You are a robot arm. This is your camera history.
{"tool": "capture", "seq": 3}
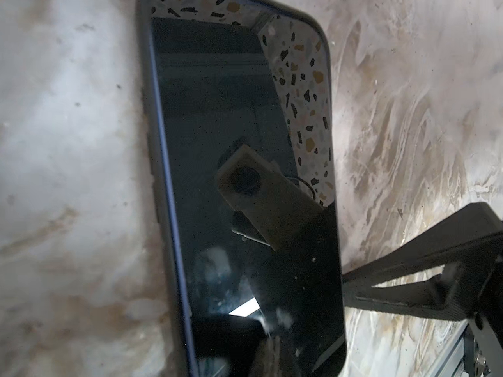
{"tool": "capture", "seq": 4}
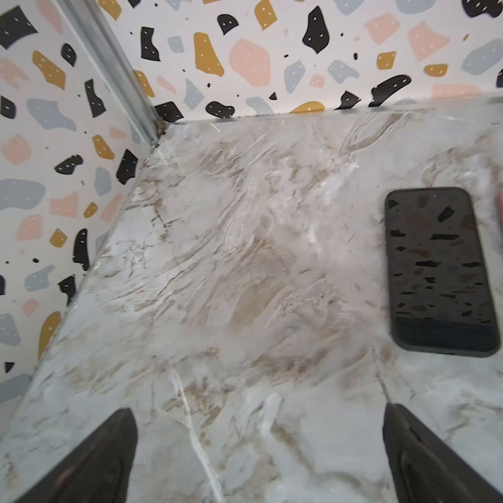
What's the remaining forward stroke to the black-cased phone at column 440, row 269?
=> Approximately 15.3 centimetres
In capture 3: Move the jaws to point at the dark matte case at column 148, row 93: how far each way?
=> 3.8 centimetres to the left, 8.0 centimetres up
